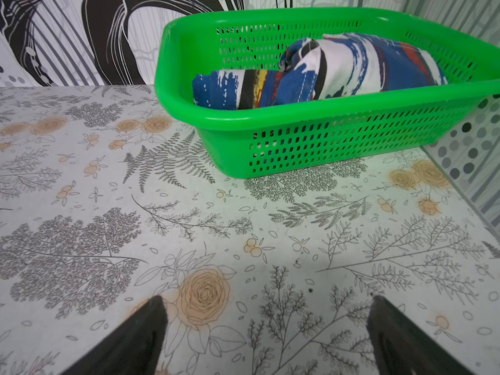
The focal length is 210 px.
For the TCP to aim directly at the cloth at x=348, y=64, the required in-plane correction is 2.8 inches to the right and 3.8 inches up.
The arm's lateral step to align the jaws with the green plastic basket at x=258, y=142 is 0.4 inches to the left.
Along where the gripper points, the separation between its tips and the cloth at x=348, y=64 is 6.0 inches.
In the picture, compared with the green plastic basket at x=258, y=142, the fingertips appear lower.
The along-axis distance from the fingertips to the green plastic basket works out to 4.8 inches.
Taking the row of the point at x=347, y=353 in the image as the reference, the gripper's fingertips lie above it.
